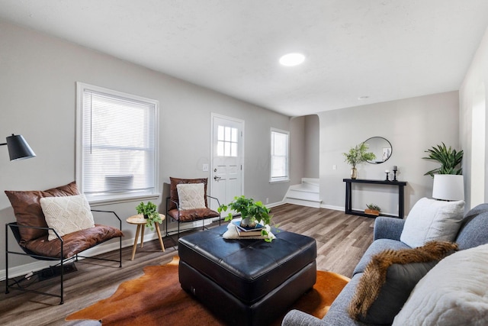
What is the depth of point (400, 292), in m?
0.84
